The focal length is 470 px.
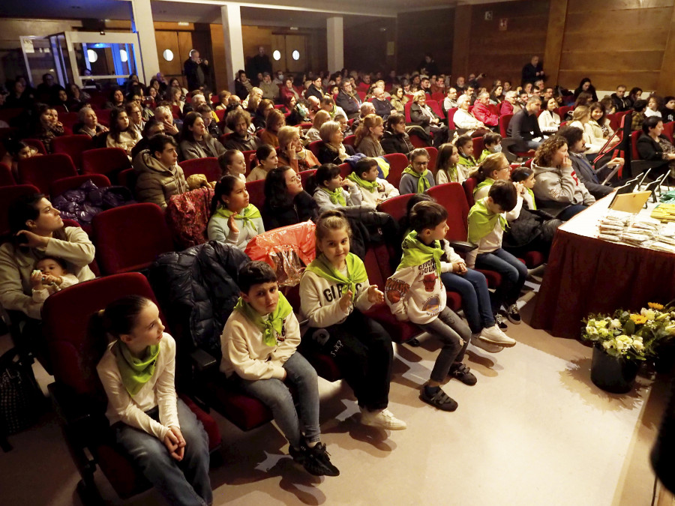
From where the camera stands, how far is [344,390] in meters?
2.60

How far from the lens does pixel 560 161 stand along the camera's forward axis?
3.72m

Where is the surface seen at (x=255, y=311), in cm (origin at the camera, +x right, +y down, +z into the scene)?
(-35, 25, 198)

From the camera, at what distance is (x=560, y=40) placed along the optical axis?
11602mm

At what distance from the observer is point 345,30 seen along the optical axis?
56.4 feet

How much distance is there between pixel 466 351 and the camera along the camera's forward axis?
9.71ft

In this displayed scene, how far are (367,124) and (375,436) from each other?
3.26 meters

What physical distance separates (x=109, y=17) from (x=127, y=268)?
12.7 metres

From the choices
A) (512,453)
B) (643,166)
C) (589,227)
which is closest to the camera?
(512,453)

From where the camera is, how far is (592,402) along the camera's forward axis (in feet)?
8.16

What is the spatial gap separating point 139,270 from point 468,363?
2.01 meters

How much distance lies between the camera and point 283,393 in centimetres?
193

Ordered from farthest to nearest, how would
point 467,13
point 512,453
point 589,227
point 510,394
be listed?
1. point 467,13
2. point 589,227
3. point 510,394
4. point 512,453

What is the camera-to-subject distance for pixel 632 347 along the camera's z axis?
2428 mm

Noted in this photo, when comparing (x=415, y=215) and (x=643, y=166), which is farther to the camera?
(x=643, y=166)

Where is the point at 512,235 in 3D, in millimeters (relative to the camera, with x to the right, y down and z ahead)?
(1237, -127, 3324)

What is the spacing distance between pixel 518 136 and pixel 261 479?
6.00m

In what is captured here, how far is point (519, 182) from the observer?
3.51 metres

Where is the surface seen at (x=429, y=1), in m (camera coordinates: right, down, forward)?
(2.57, -7.04, 13.16)

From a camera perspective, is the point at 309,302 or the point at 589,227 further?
the point at 589,227

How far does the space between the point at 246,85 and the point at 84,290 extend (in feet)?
28.1

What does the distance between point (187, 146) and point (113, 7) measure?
8.75m
